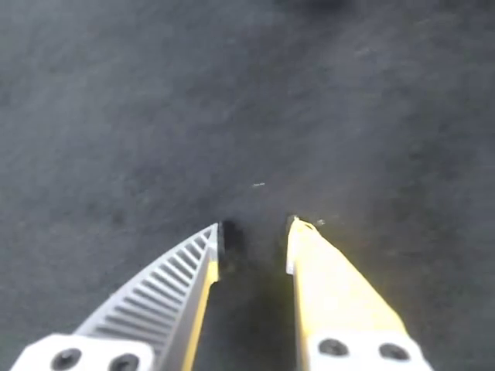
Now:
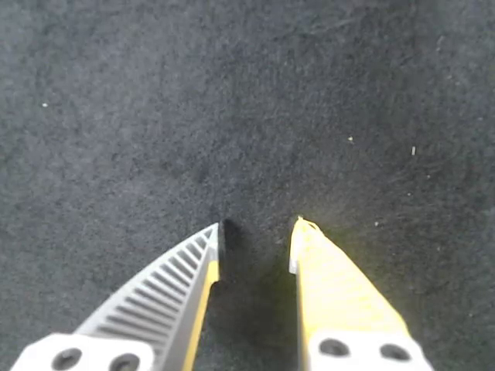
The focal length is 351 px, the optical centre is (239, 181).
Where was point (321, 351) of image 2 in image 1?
on the gripper
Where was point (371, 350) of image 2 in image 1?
on the gripper
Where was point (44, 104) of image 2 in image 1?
out of view
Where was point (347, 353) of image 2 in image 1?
on the gripper
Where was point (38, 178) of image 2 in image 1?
out of view
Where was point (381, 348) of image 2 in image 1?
on the gripper
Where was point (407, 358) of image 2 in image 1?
on the gripper
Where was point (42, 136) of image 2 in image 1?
out of view
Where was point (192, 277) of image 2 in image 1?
on the gripper
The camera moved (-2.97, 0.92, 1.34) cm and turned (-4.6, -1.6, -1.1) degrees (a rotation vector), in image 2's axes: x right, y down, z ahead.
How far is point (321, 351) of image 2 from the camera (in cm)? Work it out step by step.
Same point in image 1: it moves with the camera, so can't triangulate
Estimated depth: about 7.4 cm
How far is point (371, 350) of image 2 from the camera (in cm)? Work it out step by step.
Same point in image 1: it moves with the camera, so can't triangulate
Estimated depth: about 7.3 cm
